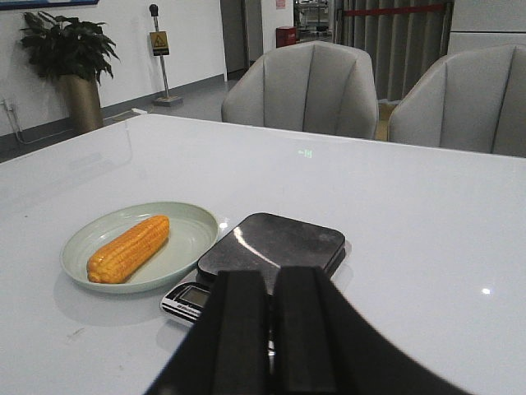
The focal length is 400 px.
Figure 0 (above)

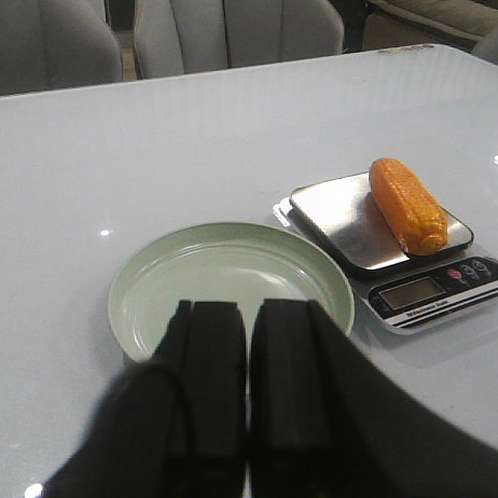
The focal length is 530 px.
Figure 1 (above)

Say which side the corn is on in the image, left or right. right
